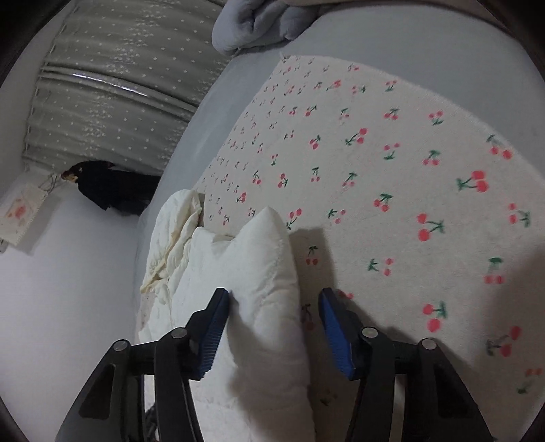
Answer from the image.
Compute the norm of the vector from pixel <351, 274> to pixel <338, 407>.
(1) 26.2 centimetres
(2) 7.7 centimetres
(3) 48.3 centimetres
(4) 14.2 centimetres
(2) 7.7 centimetres
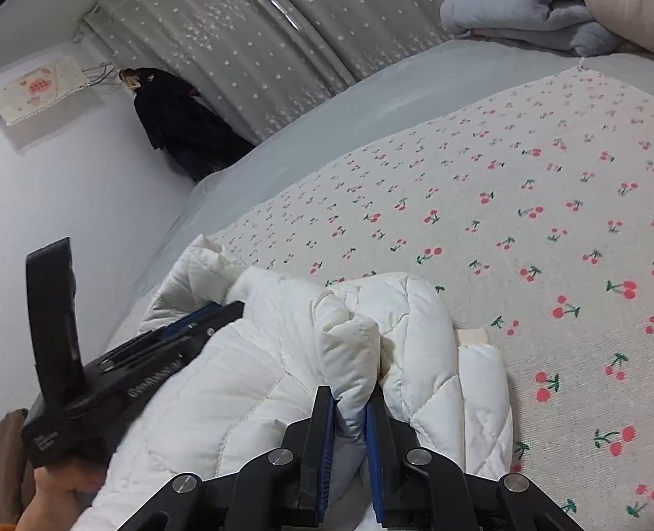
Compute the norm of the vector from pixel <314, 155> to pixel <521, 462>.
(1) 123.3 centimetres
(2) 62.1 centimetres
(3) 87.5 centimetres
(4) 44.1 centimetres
(2) 62.1 centimetres
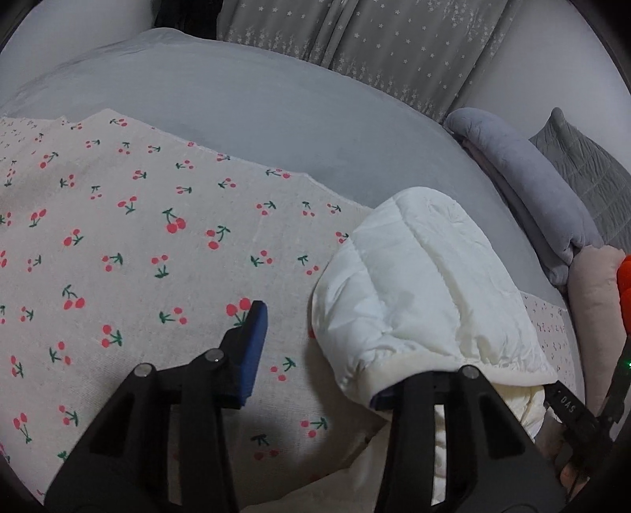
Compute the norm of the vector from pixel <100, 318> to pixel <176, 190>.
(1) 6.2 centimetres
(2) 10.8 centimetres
(2) 10.8 centimetres
